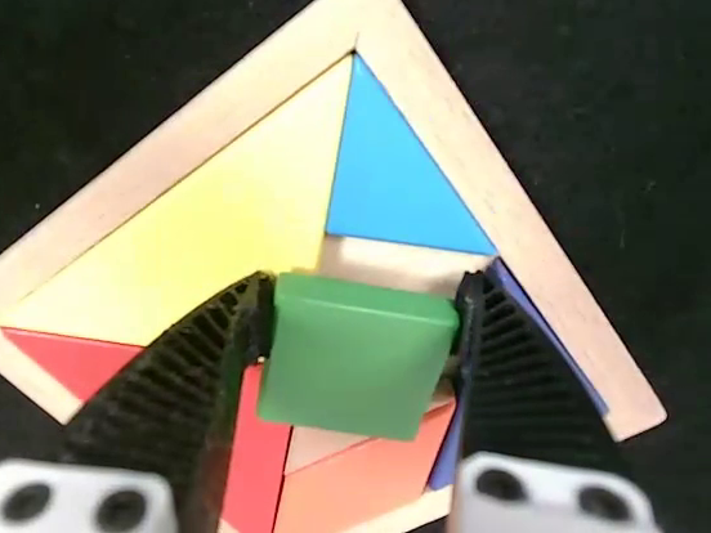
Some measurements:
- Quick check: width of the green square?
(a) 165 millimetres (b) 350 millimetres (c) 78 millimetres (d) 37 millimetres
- (d) 37 millimetres
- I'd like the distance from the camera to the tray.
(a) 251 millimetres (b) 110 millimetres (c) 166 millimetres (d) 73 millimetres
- (b) 110 millimetres
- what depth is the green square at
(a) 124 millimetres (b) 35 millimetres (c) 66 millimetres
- (a) 124 millimetres
